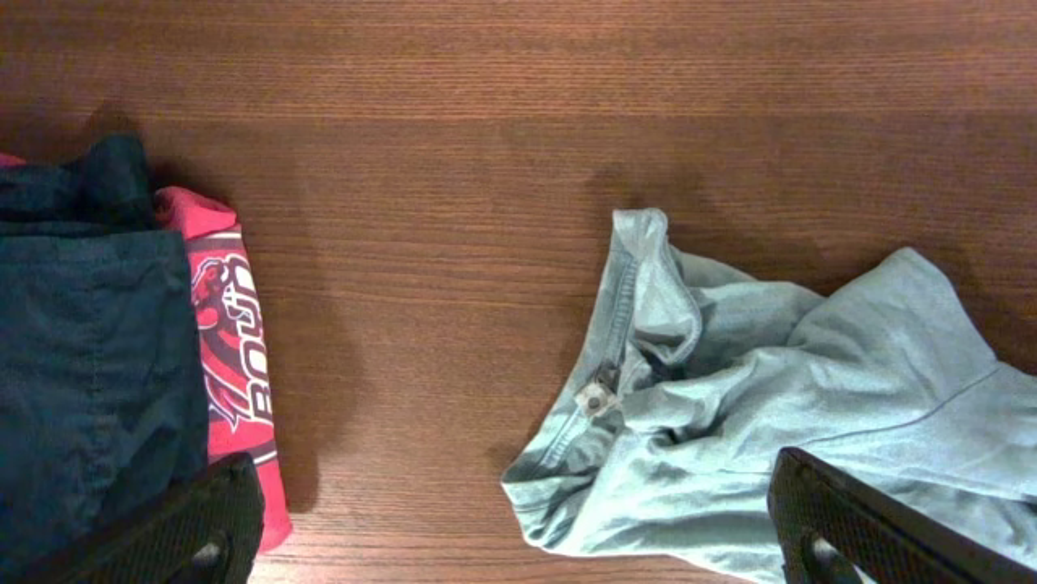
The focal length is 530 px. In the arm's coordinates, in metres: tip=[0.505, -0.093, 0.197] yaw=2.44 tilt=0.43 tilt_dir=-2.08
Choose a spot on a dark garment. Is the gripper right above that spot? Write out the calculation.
Dark garment: pixel (102, 390)
Spot straight below the gripper: (549, 340)
Offset right in the image ≈ -0.209 m
Offset up in the image ≈ -0.019 m
Image right, in the arm's axes = (cos(yaw), sin(yaw)) = (cos(2.44), sin(2.44)) = (-0.764, 0.645)
Image up, in the arm's axes = (-sin(yaw), cos(yaw)) = (-0.645, -0.764)
Move = offset right · image right + offset up · image up = -0.209 · (-0.764, 0.645) + (-0.019) · (-0.645, -0.764) = (0.172, -0.120) m
New position = tip + move = (0.505, -0.093) + (0.172, -0.120) = (0.677, -0.213) m
Distance to move = √(0.172² + (-0.120)²) = 0.210 m
Lined up (within 0.02 m)? 0.210 ≥ 0.02, so no
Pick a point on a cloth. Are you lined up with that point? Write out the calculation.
Cloth: pixel (224, 299)
Spot straight below the gripper: (549, 340)
Offset right in the image ≈ -0.173 m
Offset up in the image ≈ 0.022 m
Image right, in the arm's axes = (cos(yaw), sin(yaw)) = (cos(2.44), sin(2.44)) = (-0.764, 0.645)
Image up, in the arm's axes = (-sin(yaw), cos(yaw)) = (-0.645, -0.764)
Move = offset right · image right + offset up · image up = -0.173 · (-0.764, 0.645) + 0.022 · (-0.645, -0.764) = (0.118, -0.128) m
New position = tip + move = (0.505, -0.093) + (0.118, -0.128) = (0.623, -0.221) m
Distance to move = √(0.118² + (-0.128)²) = 0.174 m
Lined up (within 0.02 m)? 0.174 ≥ 0.02, so no
